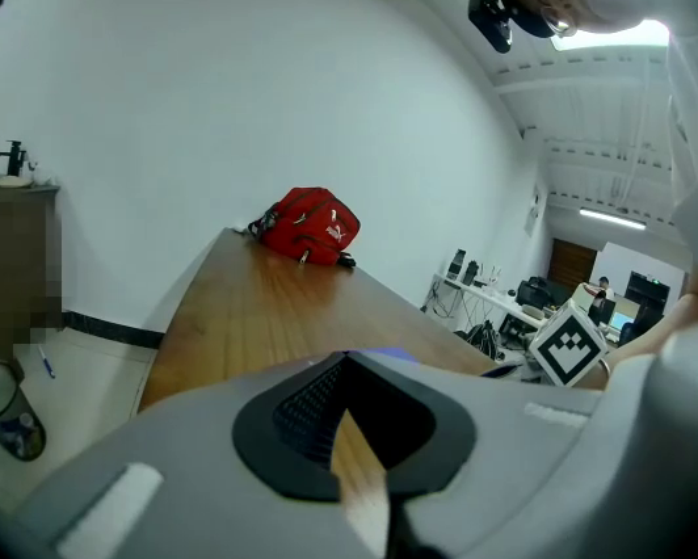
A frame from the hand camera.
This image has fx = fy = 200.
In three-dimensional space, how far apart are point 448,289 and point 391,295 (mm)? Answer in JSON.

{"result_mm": 1239}

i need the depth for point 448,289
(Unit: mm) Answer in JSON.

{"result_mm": 1661}

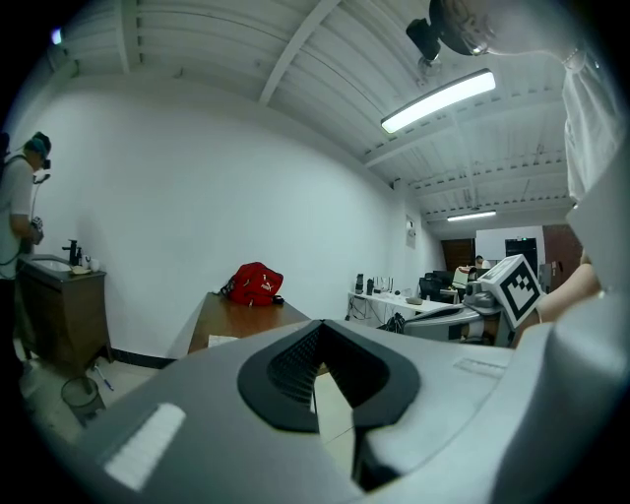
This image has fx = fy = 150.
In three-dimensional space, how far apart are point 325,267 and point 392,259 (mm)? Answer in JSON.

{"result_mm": 1456}

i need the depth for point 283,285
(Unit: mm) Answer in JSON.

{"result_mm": 1350}

